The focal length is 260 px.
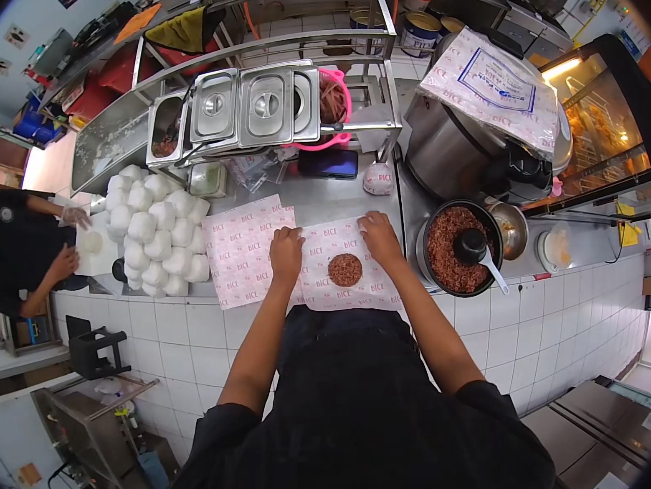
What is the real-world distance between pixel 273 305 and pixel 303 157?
0.45 m

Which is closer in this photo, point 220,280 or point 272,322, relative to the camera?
point 272,322

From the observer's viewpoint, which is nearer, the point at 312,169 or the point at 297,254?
the point at 297,254

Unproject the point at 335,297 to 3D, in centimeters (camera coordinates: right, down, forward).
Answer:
(2.6, 13.9, 66.0)

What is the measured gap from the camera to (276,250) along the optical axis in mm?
601

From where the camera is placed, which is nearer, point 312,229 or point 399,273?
point 399,273

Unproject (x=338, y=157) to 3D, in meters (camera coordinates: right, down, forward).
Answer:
(0.041, -0.273, 0.772)

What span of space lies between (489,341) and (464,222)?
4.427ft

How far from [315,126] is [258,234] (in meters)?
0.35

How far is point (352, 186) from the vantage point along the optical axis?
70.3 cm

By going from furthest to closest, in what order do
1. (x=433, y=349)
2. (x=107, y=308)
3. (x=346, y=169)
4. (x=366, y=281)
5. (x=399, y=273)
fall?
(x=107, y=308) > (x=346, y=169) > (x=366, y=281) > (x=399, y=273) > (x=433, y=349)

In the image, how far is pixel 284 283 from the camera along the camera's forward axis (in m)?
0.55

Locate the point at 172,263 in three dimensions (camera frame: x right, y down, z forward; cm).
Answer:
(-41.3, 4.8, 60.3)

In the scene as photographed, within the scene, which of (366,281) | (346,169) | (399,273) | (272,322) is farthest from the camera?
(346,169)

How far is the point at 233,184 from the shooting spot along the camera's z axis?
2.463 feet

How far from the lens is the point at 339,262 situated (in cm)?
64.0

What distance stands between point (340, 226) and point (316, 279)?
0.516 feet

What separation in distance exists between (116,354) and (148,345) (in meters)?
0.40

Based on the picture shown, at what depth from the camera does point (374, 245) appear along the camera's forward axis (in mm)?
591

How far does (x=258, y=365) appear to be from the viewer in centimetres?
41.1

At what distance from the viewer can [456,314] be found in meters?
1.47

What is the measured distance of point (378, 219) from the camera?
2.008 ft

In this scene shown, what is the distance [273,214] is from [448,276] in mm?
491
